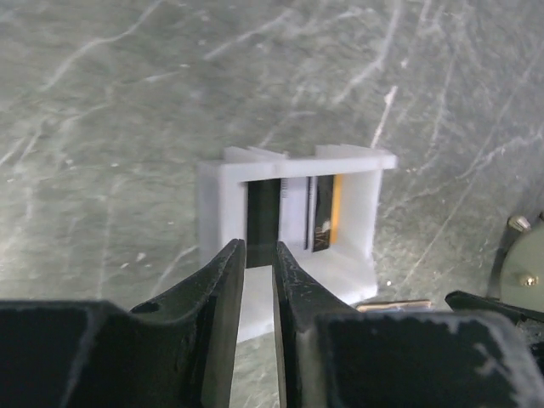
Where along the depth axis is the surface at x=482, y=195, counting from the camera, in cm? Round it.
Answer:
49 cm.
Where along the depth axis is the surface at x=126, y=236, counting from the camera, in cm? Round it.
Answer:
24 cm.
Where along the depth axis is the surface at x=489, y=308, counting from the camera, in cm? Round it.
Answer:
25 cm.
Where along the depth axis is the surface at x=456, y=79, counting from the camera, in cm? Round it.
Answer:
39 cm.
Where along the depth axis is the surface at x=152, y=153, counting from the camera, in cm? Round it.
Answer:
24 cm.
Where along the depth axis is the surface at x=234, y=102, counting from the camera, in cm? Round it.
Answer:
26 cm.
